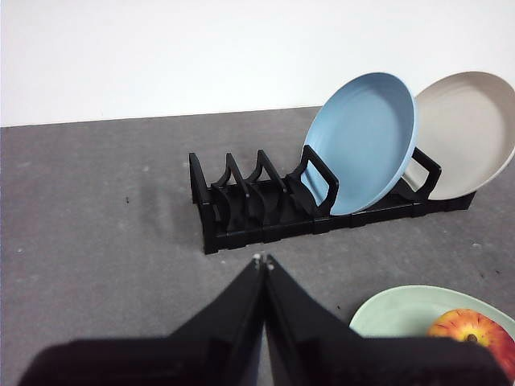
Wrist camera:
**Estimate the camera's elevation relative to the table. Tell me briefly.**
It's 330 millimeters up.

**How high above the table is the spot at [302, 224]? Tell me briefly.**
It's 17 millimeters up.

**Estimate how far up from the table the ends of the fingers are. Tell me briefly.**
The drop is 230 millimeters.

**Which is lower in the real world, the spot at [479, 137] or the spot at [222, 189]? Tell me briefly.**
The spot at [222, 189] is lower.

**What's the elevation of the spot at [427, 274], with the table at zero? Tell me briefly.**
Its height is 0 millimeters.

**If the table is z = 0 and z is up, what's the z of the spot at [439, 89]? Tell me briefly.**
Its height is 137 millimeters.

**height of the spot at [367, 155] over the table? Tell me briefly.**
Its height is 87 millimeters.

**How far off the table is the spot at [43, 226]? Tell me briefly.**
Its height is 0 millimeters.

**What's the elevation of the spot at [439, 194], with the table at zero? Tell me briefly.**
It's 35 millimeters up.

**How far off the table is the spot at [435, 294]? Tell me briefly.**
Its height is 22 millimeters.

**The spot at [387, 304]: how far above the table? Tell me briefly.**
Its height is 15 millimeters.

